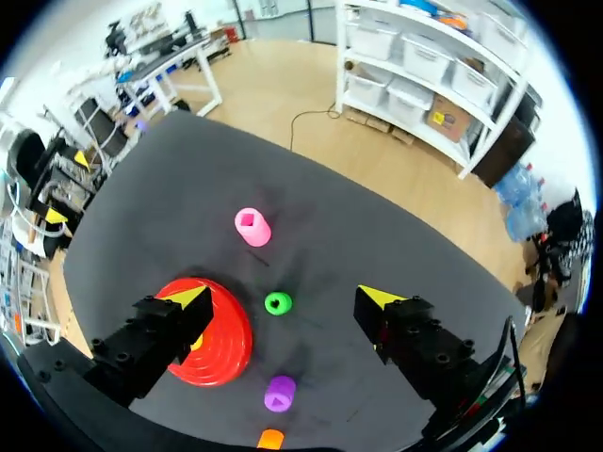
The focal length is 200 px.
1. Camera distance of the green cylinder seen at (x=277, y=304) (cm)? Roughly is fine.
21 cm
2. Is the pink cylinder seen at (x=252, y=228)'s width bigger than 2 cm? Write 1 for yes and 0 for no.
1
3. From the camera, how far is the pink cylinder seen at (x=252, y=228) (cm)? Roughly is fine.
24 cm
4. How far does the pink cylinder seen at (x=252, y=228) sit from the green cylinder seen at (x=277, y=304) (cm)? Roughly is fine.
10 cm
